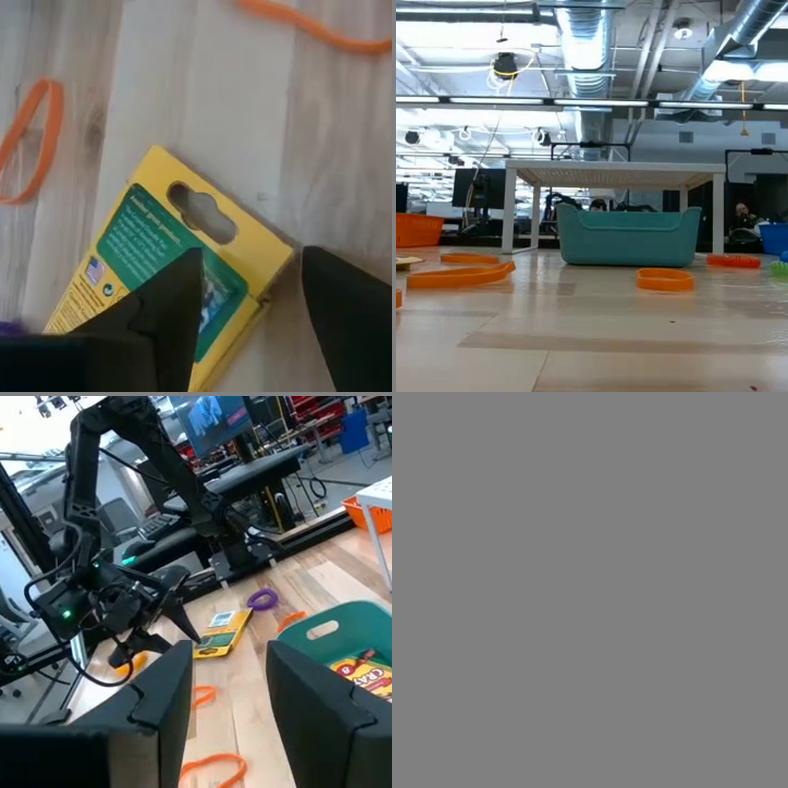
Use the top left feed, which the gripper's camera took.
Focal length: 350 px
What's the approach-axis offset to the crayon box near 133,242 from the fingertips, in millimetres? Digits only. 17
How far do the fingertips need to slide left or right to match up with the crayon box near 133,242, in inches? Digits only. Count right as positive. -1.7
